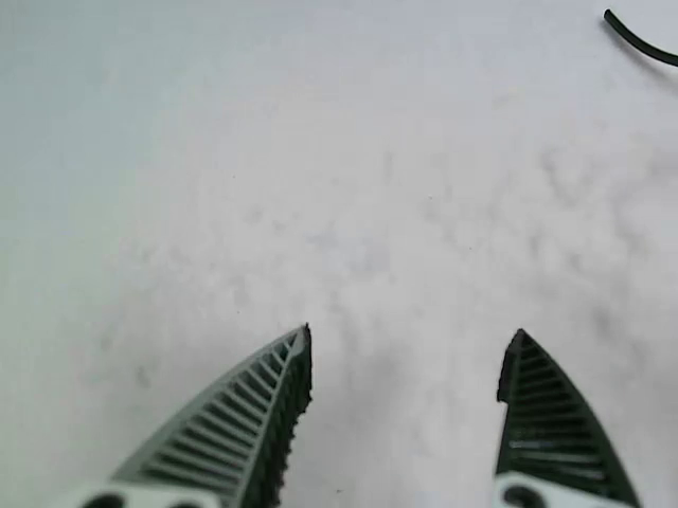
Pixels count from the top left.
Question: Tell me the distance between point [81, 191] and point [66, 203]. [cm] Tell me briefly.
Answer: Roughly 1.0 centimeters.

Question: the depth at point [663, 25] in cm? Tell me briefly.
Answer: Approximately 23.4 centimeters.

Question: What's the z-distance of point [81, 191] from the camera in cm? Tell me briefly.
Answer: Estimated at 26.2 centimeters.

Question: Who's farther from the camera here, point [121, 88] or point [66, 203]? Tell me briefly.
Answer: Point [121, 88] sits farther back.

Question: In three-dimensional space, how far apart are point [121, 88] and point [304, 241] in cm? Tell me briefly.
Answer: It's about 17.9 centimeters.

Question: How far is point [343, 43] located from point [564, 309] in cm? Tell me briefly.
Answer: Roughly 19.8 centimeters in a straight line.

